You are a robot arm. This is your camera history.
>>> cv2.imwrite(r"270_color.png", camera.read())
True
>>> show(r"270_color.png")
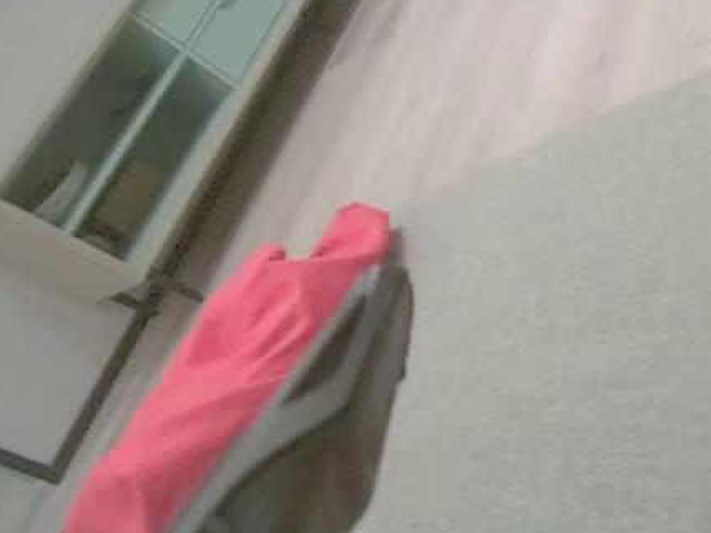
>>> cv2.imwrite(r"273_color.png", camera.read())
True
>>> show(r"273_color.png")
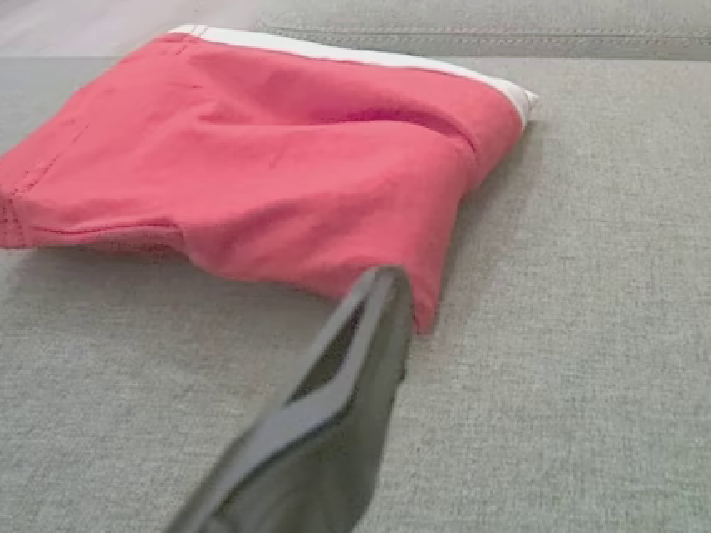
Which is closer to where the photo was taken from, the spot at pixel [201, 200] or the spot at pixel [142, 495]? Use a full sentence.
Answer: From the camera's viewpoint, the closer of the spot at pixel [201, 200] and the spot at pixel [142, 495] is the spot at pixel [142, 495].
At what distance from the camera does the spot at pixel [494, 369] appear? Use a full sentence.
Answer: The spot at pixel [494, 369] appears at a camera distance of 23.2 cm.
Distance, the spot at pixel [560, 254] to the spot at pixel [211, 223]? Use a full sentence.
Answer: The Euclidean distance from the spot at pixel [560, 254] to the spot at pixel [211, 223] measures 11.0 cm.
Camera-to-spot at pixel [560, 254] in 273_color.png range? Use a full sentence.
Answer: From where the picture was taken, the spot at pixel [560, 254] in 273_color.png is about 26.9 cm away.
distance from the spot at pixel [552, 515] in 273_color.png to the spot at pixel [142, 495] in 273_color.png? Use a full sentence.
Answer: A string stretched from the spot at pixel [552, 515] in 273_color.png to the spot at pixel [142, 495] in 273_color.png would measure 10.0 cm.
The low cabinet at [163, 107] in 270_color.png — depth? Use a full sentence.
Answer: The low cabinet at [163, 107] in 270_color.png has a depth from the camera of 220.4 cm.
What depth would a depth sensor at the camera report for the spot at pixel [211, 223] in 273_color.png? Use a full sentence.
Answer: The distance from the camera to the spot at pixel [211, 223] in 273_color.png comes out to 24.4 cm.
